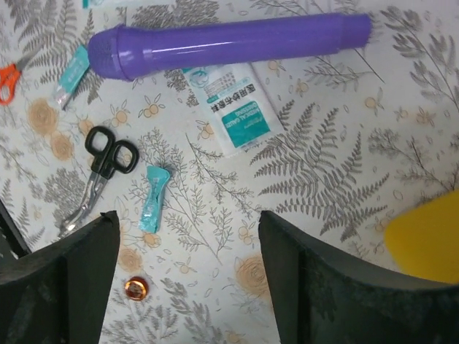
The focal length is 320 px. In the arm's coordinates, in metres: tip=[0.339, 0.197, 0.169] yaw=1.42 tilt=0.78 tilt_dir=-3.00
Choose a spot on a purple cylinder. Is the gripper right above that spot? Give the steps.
Purple cylinder: pixel (132, 52)
Where the gripper would land: (237, 174)
Error right in the image ≈ -0.084 m
Error up in the image ≈ 0.110 m
Image right, in the arm's axes = (cos(yaw), sin(yaw)) = (cos(1.42), sin(1.42)) = (0.150, 0.989)
Image up, in the arm's axes = (-sin(yaw), cos(yaw)) = (-0.989, 0.150)
Move = error right × image right + error up × image up = -0.084 × (0.150, 0.989) + 0.110 × (-0.989, 0.150) = (-0.121, -0.067) m
Goal = tip + move = (0.339, 0.197) + (-0.121, -0.067) = (0.218, 0.130) m
Length of the move = √((-0.121)² + (-0.067)²) = 0.138 m
Lined up (within 0.02 m)? 0.138 ≥ 0.02, so no
